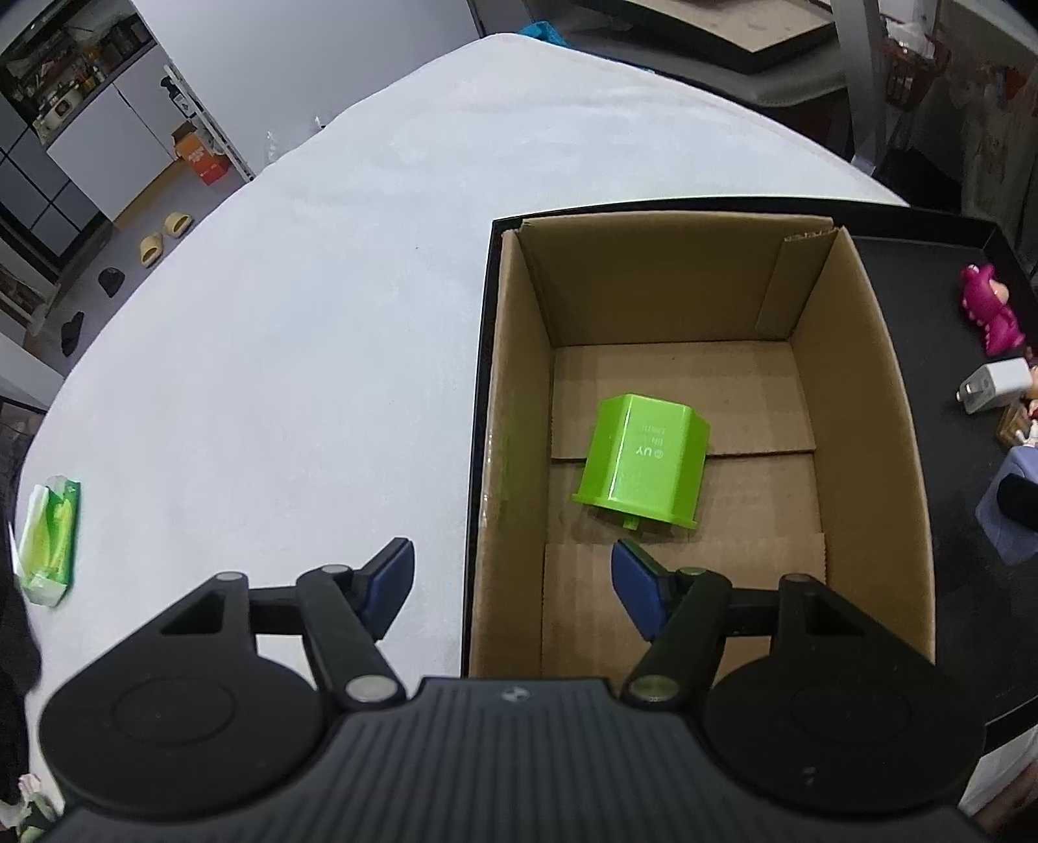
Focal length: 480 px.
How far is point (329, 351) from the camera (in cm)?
32.2
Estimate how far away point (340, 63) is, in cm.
105.2
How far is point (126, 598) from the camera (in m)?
0.287
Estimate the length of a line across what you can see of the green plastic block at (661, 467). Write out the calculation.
Real size ~ 5.0 cm
Opposite edges: (588, 450), (702, 477)
Apparent size = sqrt((702 - 588)**2 + (477 - 450)**2) = 117 px
